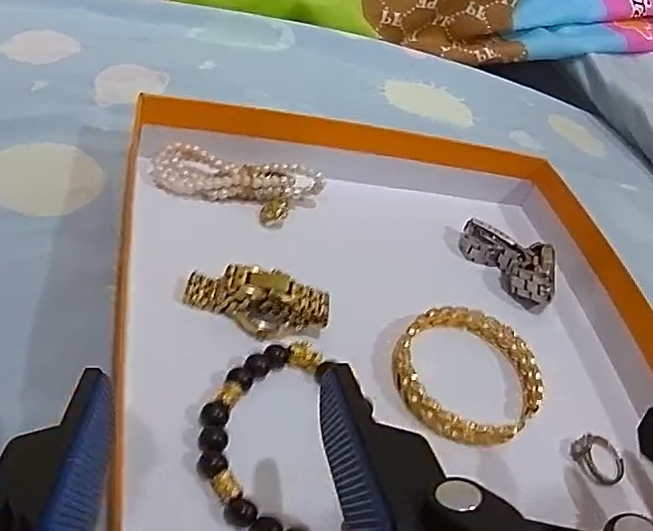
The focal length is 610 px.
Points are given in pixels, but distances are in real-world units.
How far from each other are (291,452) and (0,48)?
0.255 metres

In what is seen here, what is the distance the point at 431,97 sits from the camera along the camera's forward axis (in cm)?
38.3

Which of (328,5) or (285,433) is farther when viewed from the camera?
(328,5)

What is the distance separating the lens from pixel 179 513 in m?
0.146

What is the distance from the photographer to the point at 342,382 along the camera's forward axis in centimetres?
11.6

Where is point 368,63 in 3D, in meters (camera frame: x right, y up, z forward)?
(0.030, 0.132, 0.387)

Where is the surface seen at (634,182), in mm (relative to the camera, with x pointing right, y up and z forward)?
(228, 55, 404)

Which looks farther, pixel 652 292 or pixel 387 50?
pixel 387 50

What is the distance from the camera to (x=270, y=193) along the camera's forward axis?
0.805ft

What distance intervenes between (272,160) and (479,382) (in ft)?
0.418

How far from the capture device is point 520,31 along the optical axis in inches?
18.79

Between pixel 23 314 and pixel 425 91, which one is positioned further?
pixel 425 91

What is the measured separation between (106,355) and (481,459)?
0.407 ft

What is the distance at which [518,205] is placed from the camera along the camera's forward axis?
306 millimetres

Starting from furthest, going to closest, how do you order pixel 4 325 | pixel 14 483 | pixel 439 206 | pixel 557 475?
pixel 439 206
pixel 557 475
pixel 4 325
pixel 14 483

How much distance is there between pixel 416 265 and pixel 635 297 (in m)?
0.097

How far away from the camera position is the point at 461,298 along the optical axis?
0.807 ft

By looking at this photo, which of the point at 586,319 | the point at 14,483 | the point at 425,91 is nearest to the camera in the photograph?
the point at 14,483

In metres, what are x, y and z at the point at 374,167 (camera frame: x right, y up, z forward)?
(0.022, 0.044, 0.278)

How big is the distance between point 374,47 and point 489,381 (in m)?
0.269

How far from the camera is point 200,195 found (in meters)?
0.240

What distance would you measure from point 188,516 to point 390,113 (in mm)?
263

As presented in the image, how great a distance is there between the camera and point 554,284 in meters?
0.256
